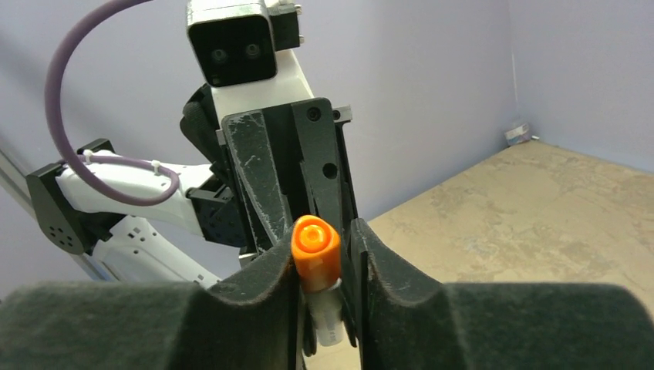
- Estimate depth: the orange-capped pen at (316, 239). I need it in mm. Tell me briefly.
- 86mm or so.
